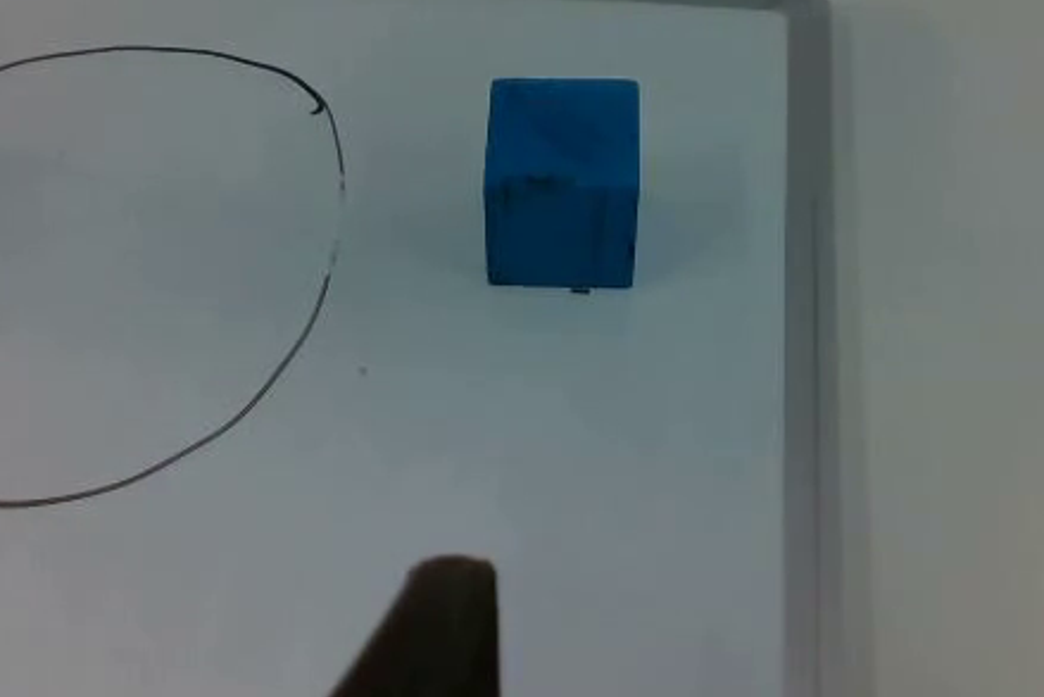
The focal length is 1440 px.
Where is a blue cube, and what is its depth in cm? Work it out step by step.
Position in the image: (564, 134)
Edges: (561, 79), (561, 286)
Span in the image = 286 − 79 = 207 px
True span ≈ 6.9 cm
Distance from the camera = focal length × true span ÷ span in the image = 1440 × 6.9 ÷ 207 = 48.0 cm
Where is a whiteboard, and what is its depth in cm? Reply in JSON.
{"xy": [89, 253], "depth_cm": 50.8}
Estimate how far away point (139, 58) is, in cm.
57.4
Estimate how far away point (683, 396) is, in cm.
46.2
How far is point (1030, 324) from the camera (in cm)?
48.2
